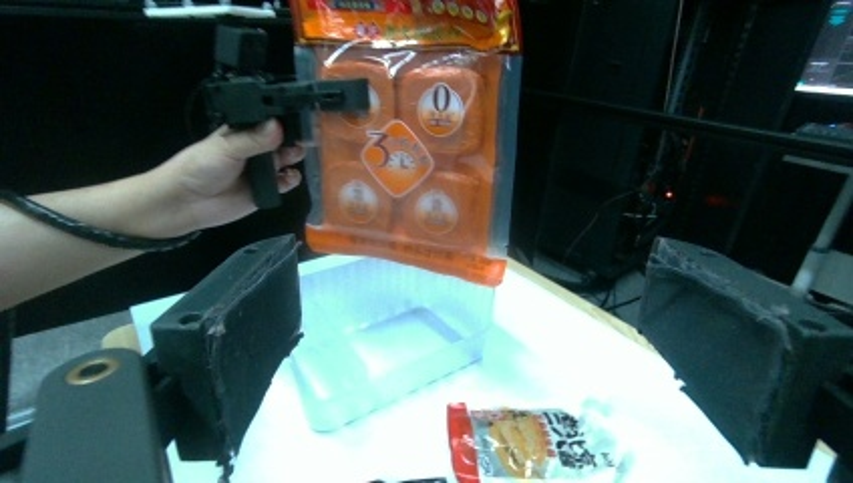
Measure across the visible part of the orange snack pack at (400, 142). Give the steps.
Real span: about 16.1 cm
Edge pixels: (316, 142), (514, 142)
Span in pixels = 514 - 316 = 198 px
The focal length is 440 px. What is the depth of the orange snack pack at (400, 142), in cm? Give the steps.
Depth = focal length * real span / span in pixels = 440 * 16.1 / 198 = 35.8 cm
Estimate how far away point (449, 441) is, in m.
0.391
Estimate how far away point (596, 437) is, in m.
0.403
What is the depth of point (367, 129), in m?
0.347
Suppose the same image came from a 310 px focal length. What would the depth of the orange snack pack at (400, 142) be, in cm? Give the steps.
Depth = focal length * real span / span in pixels = 310 * 16.1 / 198 = 25.2 cm
